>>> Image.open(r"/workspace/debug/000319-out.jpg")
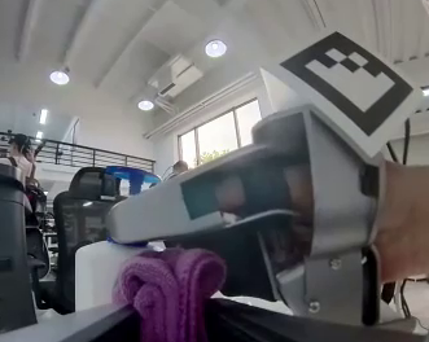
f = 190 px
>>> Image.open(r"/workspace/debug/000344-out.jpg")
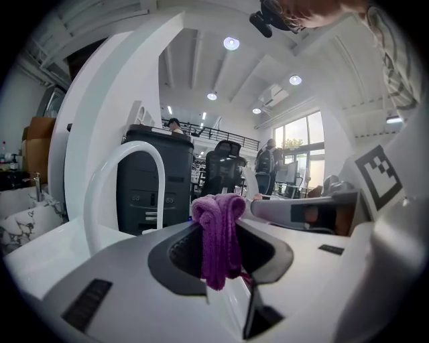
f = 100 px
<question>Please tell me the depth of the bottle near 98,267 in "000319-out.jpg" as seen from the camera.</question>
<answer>0.1 m</answer>
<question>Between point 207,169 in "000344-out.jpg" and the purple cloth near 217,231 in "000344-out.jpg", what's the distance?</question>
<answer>1.0 m</answer>
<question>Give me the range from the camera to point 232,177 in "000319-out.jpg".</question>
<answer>0.1 m</answer>
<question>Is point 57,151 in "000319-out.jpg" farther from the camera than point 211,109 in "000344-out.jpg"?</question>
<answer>no</answer>
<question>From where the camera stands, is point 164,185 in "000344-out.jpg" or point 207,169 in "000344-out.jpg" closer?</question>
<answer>point 164,185 in "000344-out.jpg"</answer>
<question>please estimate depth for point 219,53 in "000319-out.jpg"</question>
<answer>5.0 m</answer>
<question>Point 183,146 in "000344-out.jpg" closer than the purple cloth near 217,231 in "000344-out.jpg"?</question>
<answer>no</answer>
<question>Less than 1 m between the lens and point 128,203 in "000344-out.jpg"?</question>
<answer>yes</answer>
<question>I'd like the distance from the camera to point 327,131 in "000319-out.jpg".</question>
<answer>0.1 m</answer>
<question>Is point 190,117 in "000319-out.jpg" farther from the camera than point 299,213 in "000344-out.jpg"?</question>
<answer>yes</answer>
